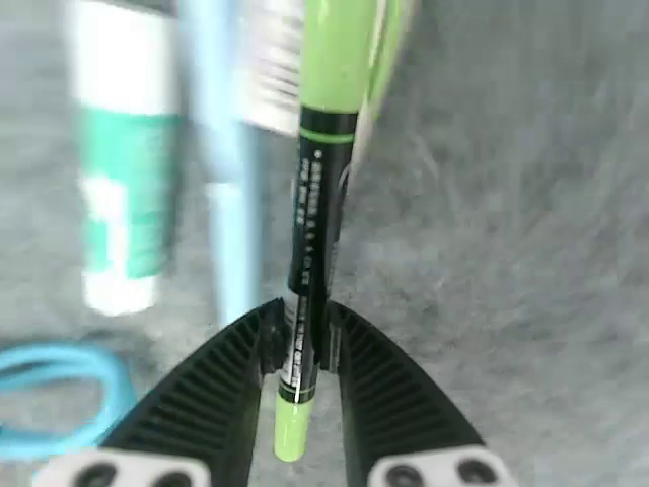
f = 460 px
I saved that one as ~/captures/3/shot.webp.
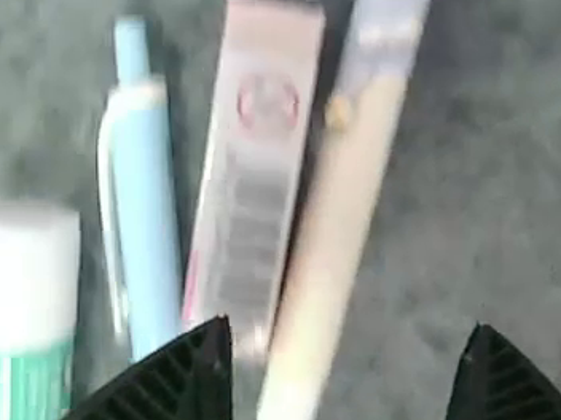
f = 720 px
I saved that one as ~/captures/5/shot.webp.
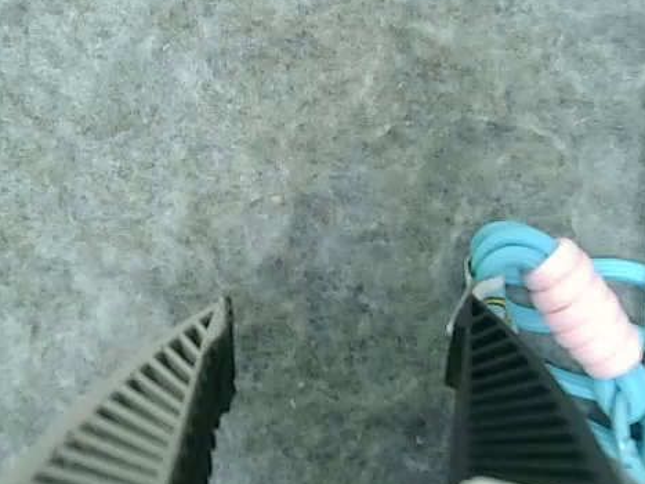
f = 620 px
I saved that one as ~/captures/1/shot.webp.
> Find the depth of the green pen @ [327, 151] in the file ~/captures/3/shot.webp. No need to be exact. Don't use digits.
four inches
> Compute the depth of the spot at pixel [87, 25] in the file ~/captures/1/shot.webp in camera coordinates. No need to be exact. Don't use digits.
seven inches
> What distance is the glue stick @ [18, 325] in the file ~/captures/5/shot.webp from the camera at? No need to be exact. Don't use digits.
five inches
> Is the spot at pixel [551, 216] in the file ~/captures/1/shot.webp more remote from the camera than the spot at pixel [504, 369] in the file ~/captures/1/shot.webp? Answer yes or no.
yes
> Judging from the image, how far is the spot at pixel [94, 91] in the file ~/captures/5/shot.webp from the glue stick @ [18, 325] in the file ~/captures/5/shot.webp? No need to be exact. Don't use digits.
two inches
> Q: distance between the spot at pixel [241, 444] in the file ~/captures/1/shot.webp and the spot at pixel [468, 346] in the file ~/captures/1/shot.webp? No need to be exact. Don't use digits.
two inches
